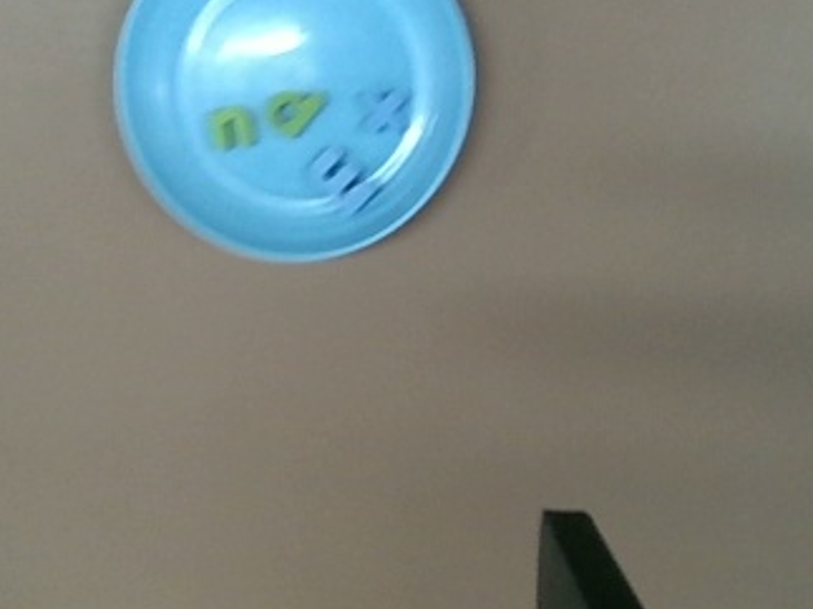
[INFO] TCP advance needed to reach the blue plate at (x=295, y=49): 0.41 m.
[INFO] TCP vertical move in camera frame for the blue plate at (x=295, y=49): Up.
